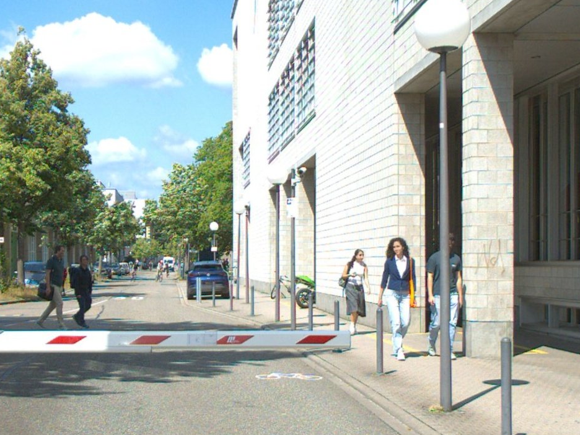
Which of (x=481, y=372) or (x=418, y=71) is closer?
(x=481, y=372)

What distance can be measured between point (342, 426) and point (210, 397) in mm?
2158

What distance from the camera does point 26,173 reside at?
40787 mm

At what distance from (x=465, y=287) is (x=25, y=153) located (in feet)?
95.7

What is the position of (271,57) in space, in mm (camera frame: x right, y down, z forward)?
(-890, -7221, 48052)

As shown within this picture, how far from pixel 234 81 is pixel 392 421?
218 feet

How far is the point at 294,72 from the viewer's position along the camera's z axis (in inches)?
1550

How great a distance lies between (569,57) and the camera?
1774 centimetres

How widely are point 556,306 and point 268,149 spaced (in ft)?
97.1

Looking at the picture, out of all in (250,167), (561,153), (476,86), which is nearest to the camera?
(476,86)

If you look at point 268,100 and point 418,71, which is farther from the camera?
point 268,100

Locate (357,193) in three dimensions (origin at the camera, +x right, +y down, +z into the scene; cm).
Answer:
(167, -57, 2513)

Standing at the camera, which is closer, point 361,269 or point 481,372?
point 481,372

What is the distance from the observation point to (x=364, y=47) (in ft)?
80.4

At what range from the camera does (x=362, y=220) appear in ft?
80.6

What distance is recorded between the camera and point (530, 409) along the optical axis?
1011cm

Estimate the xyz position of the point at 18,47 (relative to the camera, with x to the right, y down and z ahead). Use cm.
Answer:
(-1243, -743, 4523)

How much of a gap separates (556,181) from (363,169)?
5955mm

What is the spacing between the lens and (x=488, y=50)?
620 inches

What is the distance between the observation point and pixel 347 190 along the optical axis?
26747 millimetres

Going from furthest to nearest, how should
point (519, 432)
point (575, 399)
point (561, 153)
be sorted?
point (561, 153), point (575, 399), point (519, 432)

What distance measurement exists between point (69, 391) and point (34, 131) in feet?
114

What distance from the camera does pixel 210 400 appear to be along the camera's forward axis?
10.7 meters
